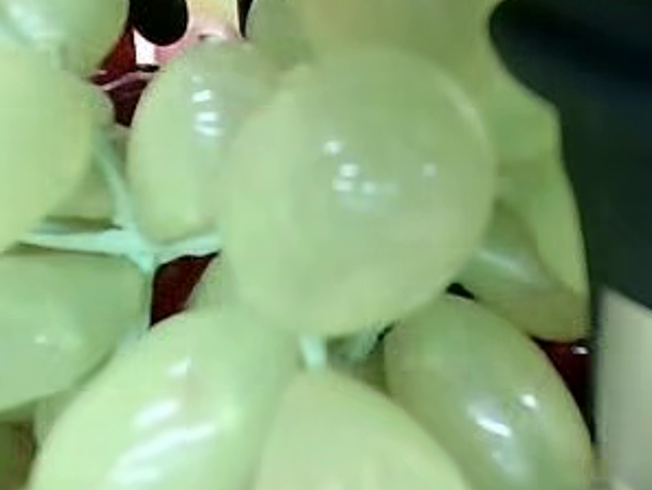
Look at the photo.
Compare the depth of the spot at pixel column 637, row 99 and the spot at pixel column 385, row 154; which is closer to the camera?
The spot at pixel column 637, row 99.
Tell me how far into the scene the spot at pixel column 205, row 411 sits, measured from the camera. Give it in inches.
3 inches.
Checking: how far is the spot at pixel column 117, row 5 from my camera right now (inches)?
4 inches.
What depth would a depth sensor at the camera report for the spot at pixel column 365, row 444 (inches)?
3 inches.
What distance separates the spot at pixel column 637, row 99 from the spot at pixel column 205, row 411 (inches)?
2 inches.
Please report the distance between the lens and the spot at pixel column 7, row 194. Give it in inches.
3 inches.
how far is the spot at pixel column 385, row 154 from the spot at pixel column 611, row 275 in real life
Give it in inches.
1 inch.
